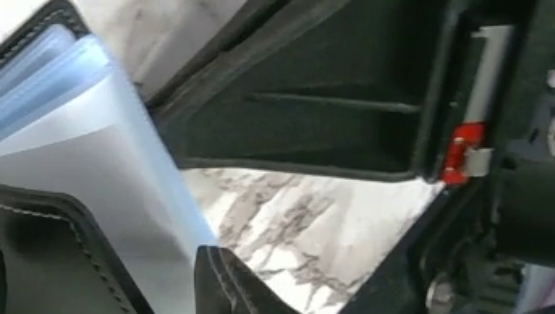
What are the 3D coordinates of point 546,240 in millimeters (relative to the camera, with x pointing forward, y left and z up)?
(427, -147, -47)

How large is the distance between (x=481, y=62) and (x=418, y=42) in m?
0.017

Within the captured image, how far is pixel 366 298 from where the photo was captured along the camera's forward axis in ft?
1.208

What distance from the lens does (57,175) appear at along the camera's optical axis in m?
0.167

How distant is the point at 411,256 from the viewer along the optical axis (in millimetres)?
397

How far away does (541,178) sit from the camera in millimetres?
438

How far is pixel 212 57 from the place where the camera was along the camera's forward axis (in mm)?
207

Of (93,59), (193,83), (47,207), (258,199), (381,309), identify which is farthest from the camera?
(381,309)

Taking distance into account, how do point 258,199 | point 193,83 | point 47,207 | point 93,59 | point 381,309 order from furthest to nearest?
1. point 381,309
2. point 258,199
3. point 193,83
4. point 93,59
5. point 47,207

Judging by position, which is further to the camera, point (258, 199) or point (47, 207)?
point (258, 199)

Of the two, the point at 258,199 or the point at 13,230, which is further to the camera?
the point at 258,199

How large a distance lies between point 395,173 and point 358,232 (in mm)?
143

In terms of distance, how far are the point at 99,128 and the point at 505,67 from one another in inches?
4.16

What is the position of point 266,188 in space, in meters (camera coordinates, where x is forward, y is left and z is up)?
(0.293, 0.006, -0.013)

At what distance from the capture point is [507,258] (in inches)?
17.96

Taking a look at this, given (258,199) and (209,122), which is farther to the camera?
(258,199)

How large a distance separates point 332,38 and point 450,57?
3.1 cm

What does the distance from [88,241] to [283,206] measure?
180 mm

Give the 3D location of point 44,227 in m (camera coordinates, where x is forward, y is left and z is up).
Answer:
(0.134, 0.046, -0.014)

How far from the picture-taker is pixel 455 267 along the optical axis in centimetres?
42.4

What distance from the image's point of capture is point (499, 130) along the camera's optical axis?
0.204 meters

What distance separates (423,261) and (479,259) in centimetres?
6.5

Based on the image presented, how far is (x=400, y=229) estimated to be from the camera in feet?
1.272
